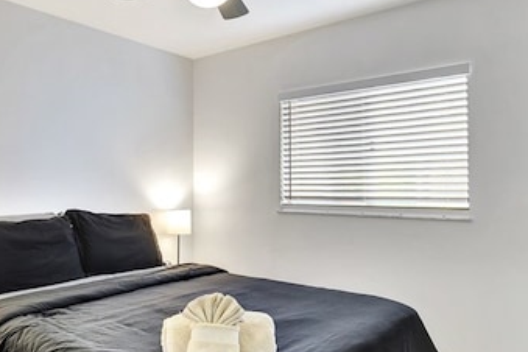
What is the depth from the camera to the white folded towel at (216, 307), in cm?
152.9
